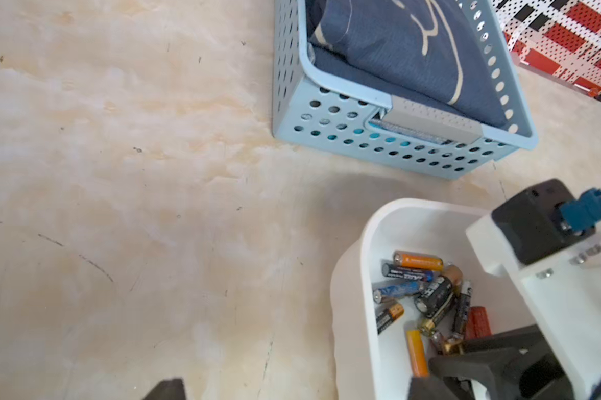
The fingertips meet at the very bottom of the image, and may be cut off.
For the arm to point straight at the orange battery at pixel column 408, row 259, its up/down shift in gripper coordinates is 7 cm down.
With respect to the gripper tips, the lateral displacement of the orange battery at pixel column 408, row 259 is 9 cm to the right.
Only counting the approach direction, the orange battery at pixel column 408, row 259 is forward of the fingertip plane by 16 cm.
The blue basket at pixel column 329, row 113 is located 19 cm from the end effector's fingertips.
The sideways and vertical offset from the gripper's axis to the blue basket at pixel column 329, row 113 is 2 cm to the right and 3 cm up.
